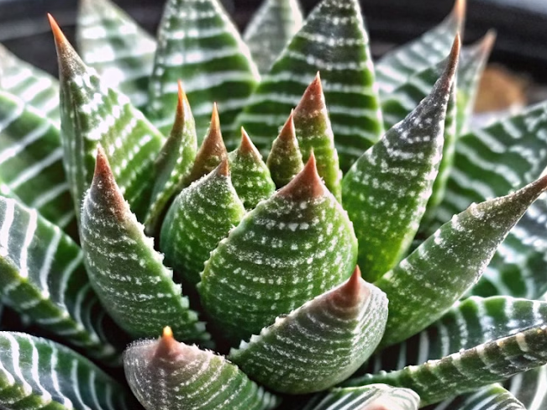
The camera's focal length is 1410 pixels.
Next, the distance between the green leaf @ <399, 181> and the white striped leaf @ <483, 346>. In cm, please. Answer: 2.5
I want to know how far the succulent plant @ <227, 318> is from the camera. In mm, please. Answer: 181
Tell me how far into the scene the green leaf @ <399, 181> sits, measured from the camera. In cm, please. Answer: 17.9
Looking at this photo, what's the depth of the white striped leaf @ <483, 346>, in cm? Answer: 16.7
